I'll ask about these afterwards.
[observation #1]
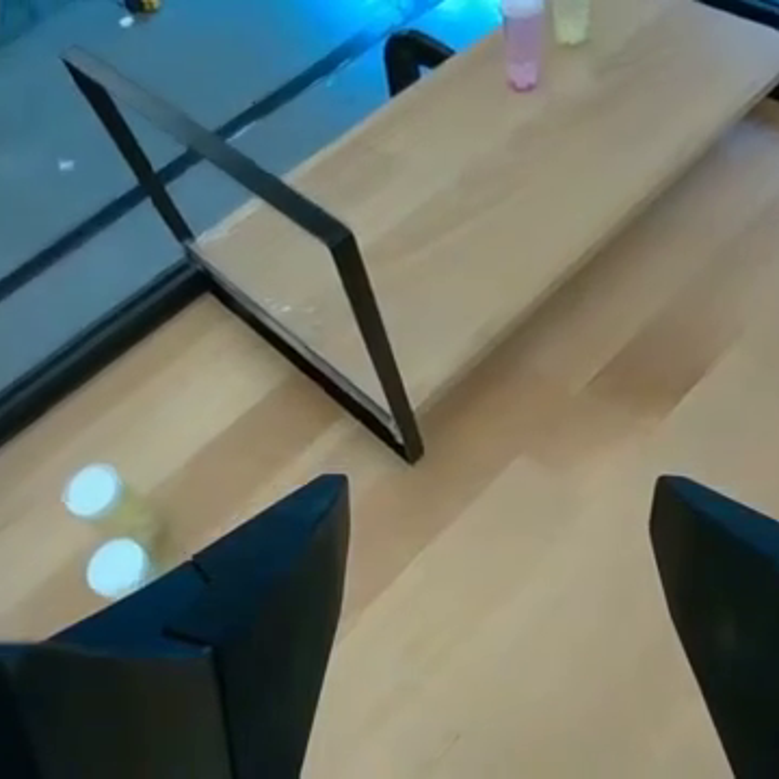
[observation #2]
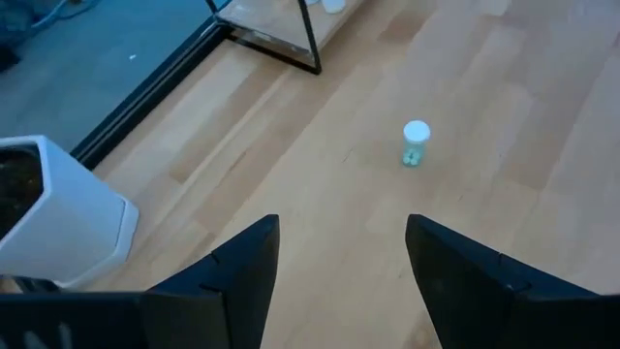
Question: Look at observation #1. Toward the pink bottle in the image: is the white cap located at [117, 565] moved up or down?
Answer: Up.

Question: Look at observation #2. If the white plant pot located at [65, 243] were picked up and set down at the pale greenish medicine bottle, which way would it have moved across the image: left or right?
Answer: Right.

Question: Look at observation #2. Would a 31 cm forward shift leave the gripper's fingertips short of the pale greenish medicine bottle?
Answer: No.

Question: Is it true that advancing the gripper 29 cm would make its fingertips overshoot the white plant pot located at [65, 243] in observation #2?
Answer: Yes.

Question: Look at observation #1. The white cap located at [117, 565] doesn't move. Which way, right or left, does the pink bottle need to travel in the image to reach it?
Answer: Left.

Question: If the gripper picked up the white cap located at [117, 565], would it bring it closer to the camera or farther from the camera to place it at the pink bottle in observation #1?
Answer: Farther.

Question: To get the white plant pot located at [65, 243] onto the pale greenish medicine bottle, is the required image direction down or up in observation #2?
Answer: Up.

